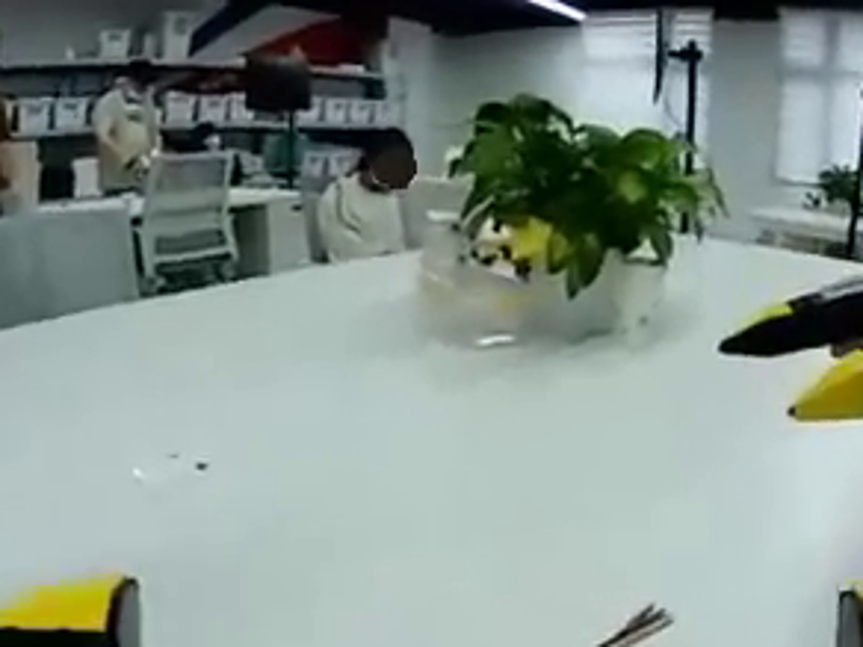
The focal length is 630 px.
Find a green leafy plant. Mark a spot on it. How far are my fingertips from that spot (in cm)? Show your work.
Where the fingertips would meet: at (488, 544), depth: about 12.4 cm
Green leafy plant: at (577, 190), depth: about 78.8 cm
Ahead = object depth - fingertip depth = 78.8 - 12.4 = 66.4 cm
Right of the fingertips: about 10.1 cm
Down from the fingertips: about -19.6 cm
Total distance = sqrt(ahead^2 + right^2 + down^2) = sqrt(66.4^2 + 10.1^2 + (-19.6)^2) = 70.0 cm
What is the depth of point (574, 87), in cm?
554.4
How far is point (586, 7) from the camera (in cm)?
548.8
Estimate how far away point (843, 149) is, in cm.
454.1
